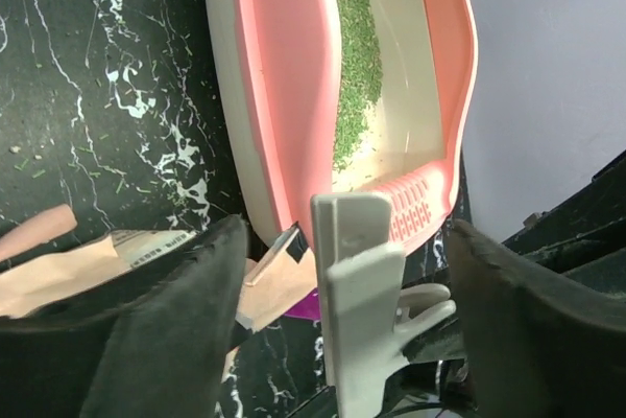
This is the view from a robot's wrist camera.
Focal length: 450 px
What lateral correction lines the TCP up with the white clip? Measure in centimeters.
right 0.9 centimetres

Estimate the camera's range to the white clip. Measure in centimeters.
12.5 centimetres

